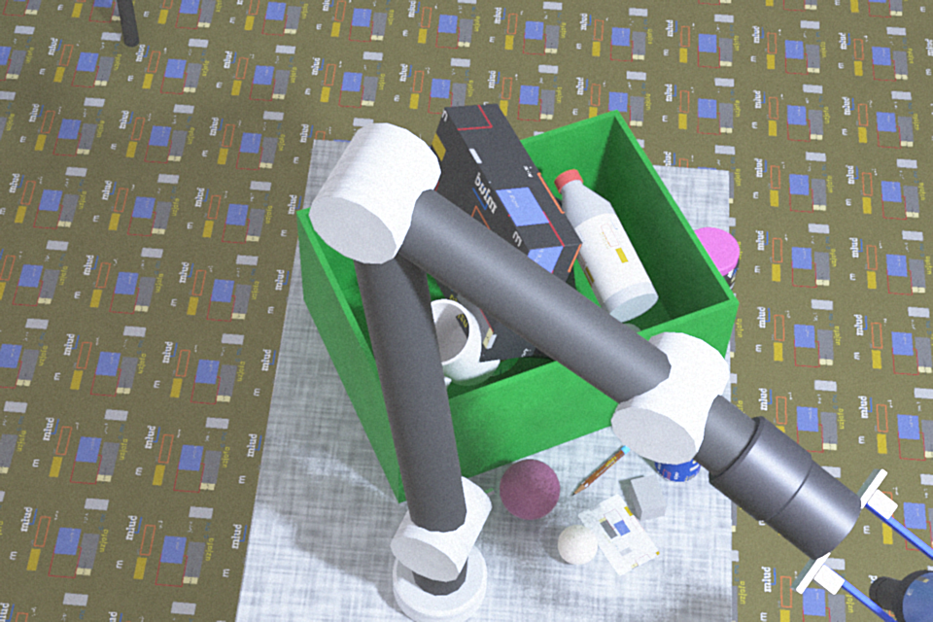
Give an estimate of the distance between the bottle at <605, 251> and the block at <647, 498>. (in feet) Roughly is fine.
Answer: 1 foot
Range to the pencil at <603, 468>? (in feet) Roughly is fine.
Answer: 7 feet
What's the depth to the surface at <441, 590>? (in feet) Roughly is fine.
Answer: 6 feet
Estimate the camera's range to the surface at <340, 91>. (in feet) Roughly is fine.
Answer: 11 feet
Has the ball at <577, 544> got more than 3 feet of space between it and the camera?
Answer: Yes
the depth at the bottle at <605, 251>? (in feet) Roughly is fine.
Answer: 7 feet
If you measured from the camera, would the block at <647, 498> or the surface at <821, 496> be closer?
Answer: The surface at <821, 496>
